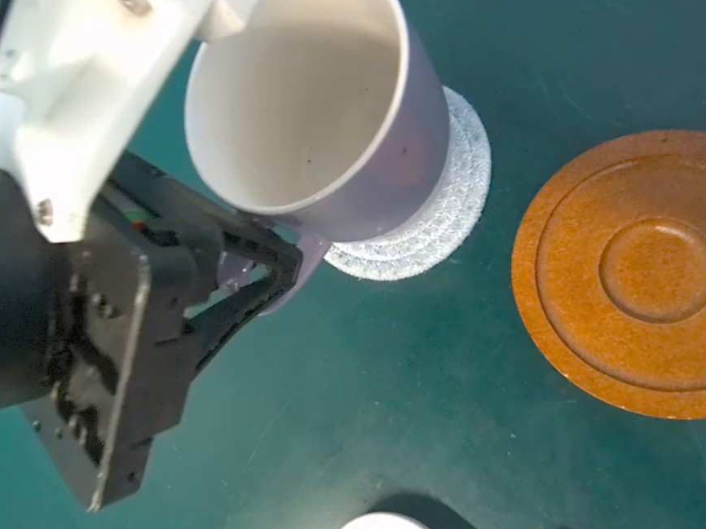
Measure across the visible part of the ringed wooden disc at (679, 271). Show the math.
Actual size ~ 10.9 cm
Edges: (679, 131), (679, 418)
Size in the image = 418 - 131 = 287 px
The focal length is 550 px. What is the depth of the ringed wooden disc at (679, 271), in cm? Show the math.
Distance from the camera = focal length * actual size / size in the image = 550 * 10.9 / 287 = 20.9 cm
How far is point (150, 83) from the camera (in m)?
0.120
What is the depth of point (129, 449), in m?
0.124
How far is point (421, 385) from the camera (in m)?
0.269
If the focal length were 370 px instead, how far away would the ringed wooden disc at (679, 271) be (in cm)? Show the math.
Distance from the camera = focal length * actual size / size in the image = 370 * 10.9 / 287 = 14.1 cm
